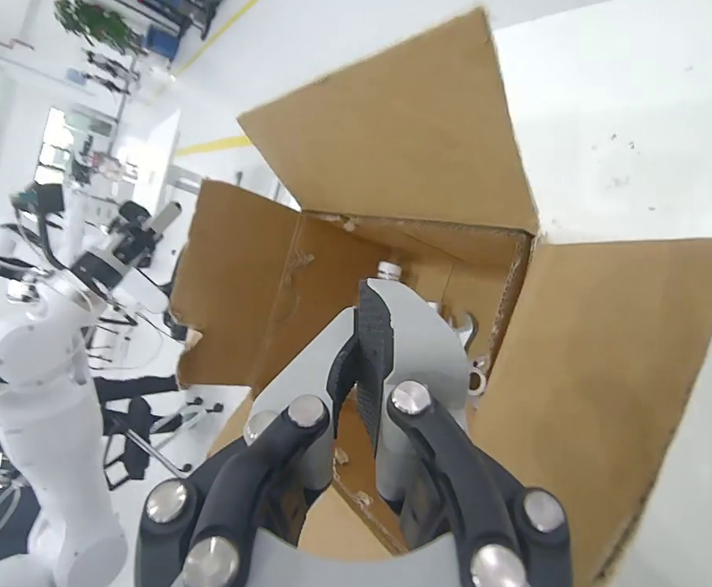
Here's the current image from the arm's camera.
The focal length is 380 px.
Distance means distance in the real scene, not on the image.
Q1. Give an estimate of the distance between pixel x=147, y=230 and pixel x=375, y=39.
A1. Approximately 178.6 cm.

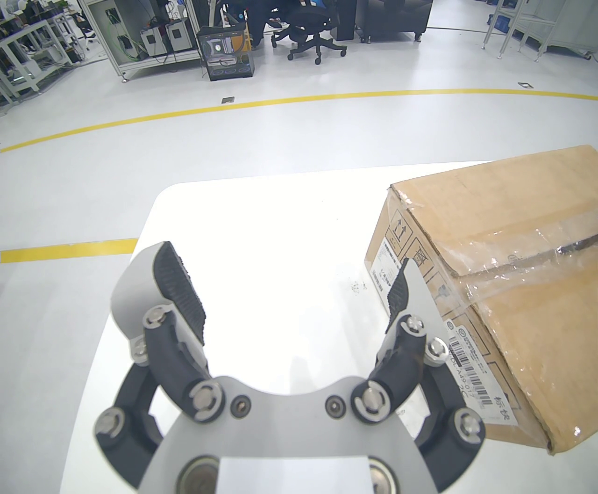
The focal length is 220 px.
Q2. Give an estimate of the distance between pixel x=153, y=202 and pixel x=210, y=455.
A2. Approximately 160.2 cm.

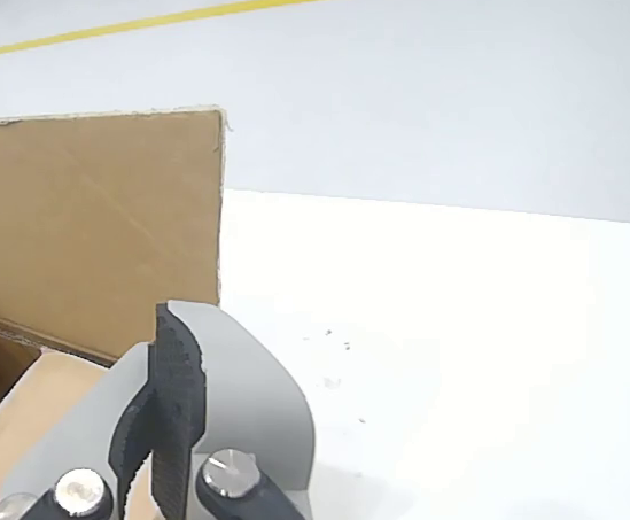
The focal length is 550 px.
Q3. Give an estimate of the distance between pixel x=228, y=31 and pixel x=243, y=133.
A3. Approximately 75.5 cm.

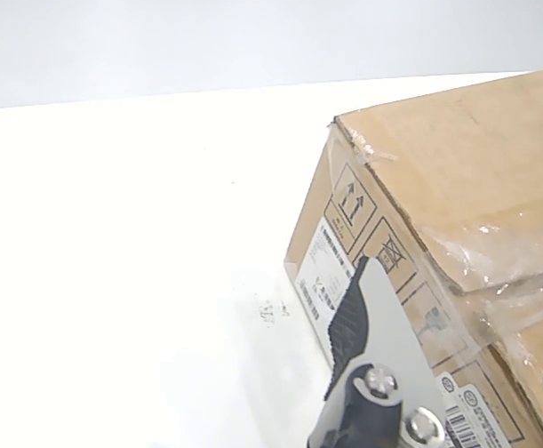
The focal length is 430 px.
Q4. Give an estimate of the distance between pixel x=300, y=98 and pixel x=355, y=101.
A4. Approximately 5.9 cm.

